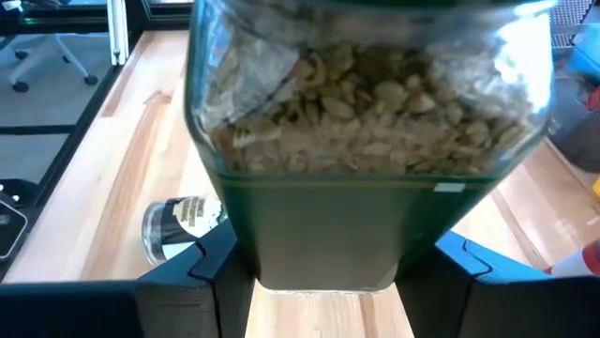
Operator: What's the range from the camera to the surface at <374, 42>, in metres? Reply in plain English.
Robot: Along the camera's viewing axis, the surface at <374, 42> is 0.050 m out.
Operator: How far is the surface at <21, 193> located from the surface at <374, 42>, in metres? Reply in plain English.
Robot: Between the surface at <21, 193> and the surface at <374, 42>, the distance is 0.405 m.
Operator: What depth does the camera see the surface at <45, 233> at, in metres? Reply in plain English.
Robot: The depth of the surface at <45, 233> is 0.298 m.
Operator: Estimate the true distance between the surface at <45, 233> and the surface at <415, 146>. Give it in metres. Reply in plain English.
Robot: distance from the surface at <45, 233> to the surface at <415, 146> is roughly 0.373 m
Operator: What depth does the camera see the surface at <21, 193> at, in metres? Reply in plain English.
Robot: Seen from the camera, the surface at <21, 193> lies at a depth of 0.315 m.
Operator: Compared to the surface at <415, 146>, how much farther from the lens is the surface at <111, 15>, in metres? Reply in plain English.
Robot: The difference in camera distance, the surface at <111, 15> minus the surface at <415, 146>, is 0.435 m.
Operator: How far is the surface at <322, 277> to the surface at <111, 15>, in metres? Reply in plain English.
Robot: Going straight from the surface at <322, 277> to the surface at <111, 15> covers 0.572 m.
